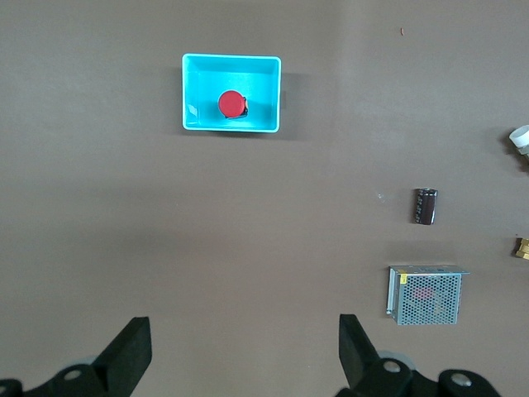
Q: in the gripper frame, how should the end effector translate to align with the button?
Left by 42 millimetres; up by 178 millimetres.

I need the approach-axis distance from the fingertips to the bin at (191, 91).
Approximately 351 millimetres.

If the gripper moves 520 millimetres in the direction it points, is it still short of the button, or not? Write 1 for yes and 0 for no.
0

